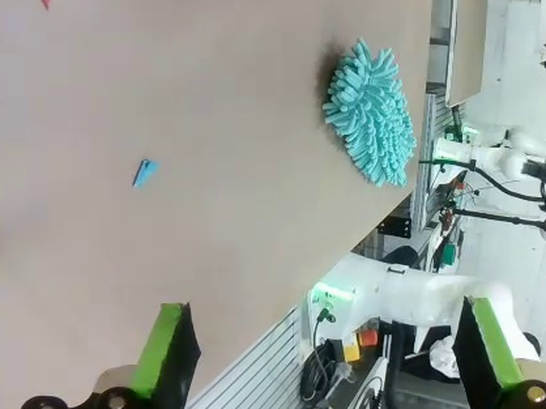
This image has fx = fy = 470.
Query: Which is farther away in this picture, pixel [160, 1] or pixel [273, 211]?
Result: Pixel [273, 211]
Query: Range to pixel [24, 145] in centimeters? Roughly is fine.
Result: 22 centimeters
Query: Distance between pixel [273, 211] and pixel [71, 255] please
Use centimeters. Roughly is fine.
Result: 23 centimeters
